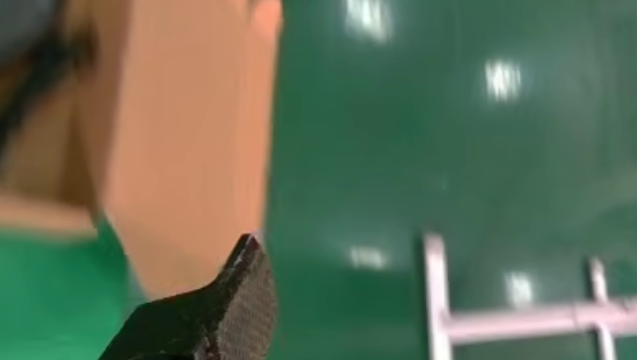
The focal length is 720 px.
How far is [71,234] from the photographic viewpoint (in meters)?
0.457

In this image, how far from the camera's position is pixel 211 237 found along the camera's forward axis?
1.860ft

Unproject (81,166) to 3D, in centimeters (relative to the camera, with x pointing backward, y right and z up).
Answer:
(-48.3, -14.3, 0.7)

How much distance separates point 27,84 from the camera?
19.23 inches

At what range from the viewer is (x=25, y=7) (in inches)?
19.42

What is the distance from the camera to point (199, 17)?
0.570 m

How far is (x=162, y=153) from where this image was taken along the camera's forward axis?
0.515 m

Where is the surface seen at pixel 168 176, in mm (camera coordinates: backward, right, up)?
(-521, -99, 2)

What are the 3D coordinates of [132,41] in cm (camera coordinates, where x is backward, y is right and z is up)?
(-49.5, -11.5, 8.8)

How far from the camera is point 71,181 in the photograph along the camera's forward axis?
48.4 centimetres

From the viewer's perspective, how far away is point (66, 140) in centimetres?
49.7

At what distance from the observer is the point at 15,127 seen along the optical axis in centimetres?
47.7
